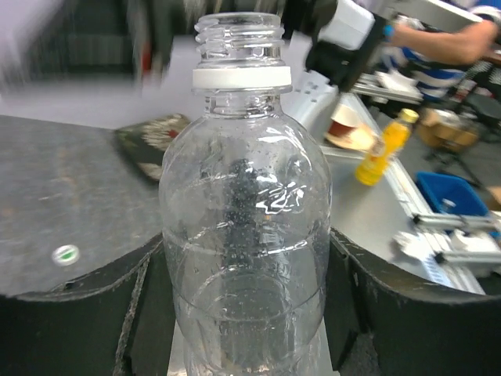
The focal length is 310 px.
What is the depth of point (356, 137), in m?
0.966
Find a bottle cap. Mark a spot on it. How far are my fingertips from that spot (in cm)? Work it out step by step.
Where the fingertips would meet: pixel (251, 227), depth ≈ 14.9 cm
Bottle cap: pixel (408, 115), depth ≈ 70.6 cm
Forward = object depth − fingertip depth = 70.6 − 14.9 = 55.7 cm
Right of the fingertips ≈ 35.7 cm
Down from the fingertips ≈ -18.9 cm
Distance = √(forward² + right² + down²) = √(55.7² + 35.7² + (-18.9)²) = 68.8 cm
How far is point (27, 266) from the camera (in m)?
0.472
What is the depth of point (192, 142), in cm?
9.1
